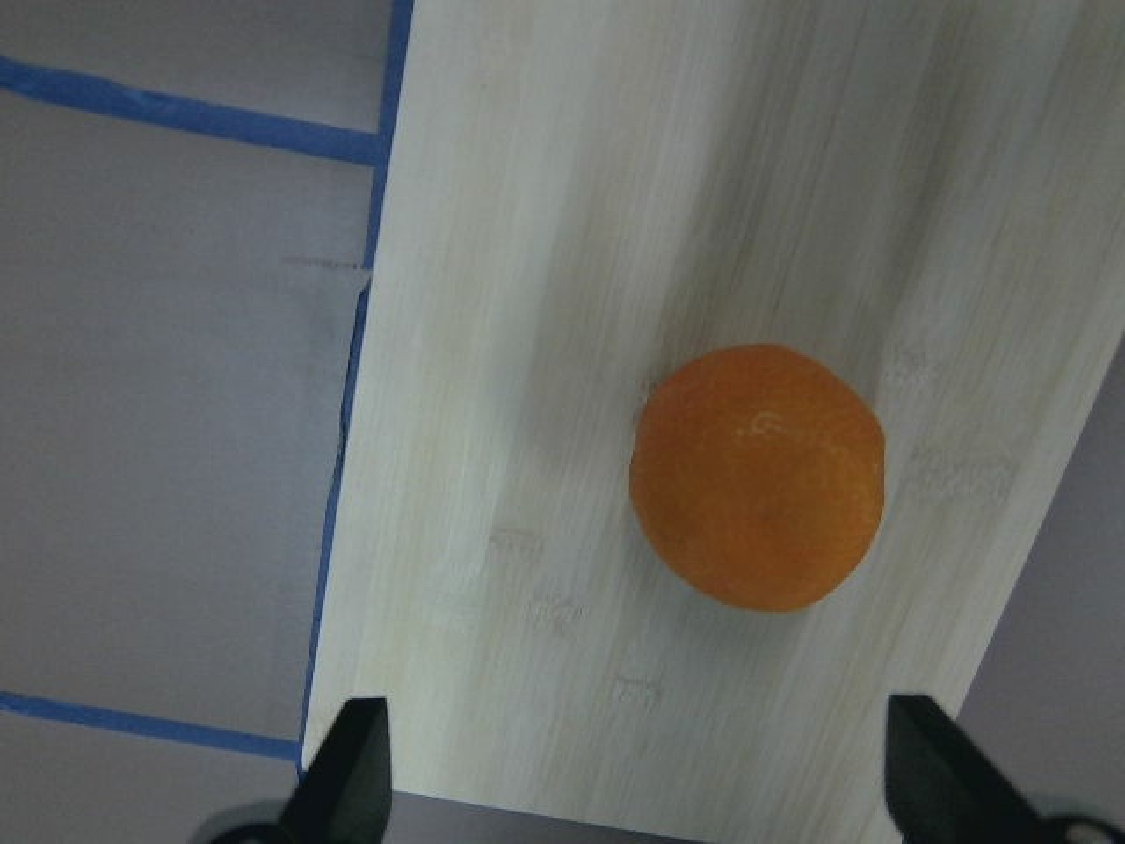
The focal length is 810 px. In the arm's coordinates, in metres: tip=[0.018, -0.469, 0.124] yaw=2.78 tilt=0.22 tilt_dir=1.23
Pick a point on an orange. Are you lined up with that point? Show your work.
Orange: at (756, 470)
Going straight down, the gripper lands at: (602, 489)
Error right in the picture: about 0.034 m
Error up in the picture: about 0.031 m
Picture right, in the arm's axes = (cos(yaw), sin(yaw)) = (cos(2.78), sin(2.78)) = (-0.935, 0.354)
Picture up, in the arm's axes = (-sin(yaw), cos(yaw)) = (-0.354, -0.935)
Move = error right * picture right + error up * picture up = 0.034 * (-0.935, 0.354) + 0.031 * (-0.354, -0.935) = (-0.043, -0.017) m
Goal = tip + move = (0.018, -0.469) + (-0.043, -0.017) = (-0.025, -0.486) m
Distance to move = sqrt((-0.043)^2 + (-0.017)^2) = 0.046 m
Lined up (within 0.02 m)? 0.046 >= 0.02, so no
